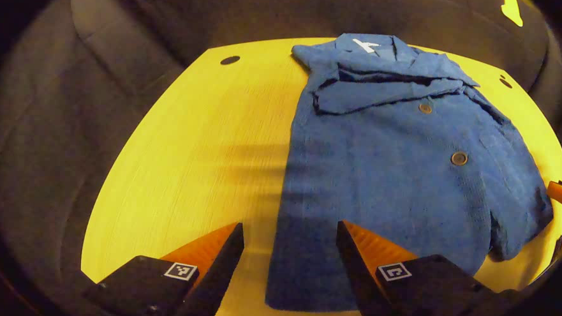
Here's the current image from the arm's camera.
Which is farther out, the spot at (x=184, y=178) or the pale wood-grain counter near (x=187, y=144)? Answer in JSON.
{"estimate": "pale wood-grain counter near (x=187, y=144)"}
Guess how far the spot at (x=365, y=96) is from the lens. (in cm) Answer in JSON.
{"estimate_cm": 29.2}
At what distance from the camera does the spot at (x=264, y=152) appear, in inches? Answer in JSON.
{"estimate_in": 10.2}
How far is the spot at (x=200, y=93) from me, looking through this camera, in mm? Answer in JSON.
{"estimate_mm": 390}
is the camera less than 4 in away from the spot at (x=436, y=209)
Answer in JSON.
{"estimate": false}
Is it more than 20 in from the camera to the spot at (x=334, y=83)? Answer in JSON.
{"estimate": false}
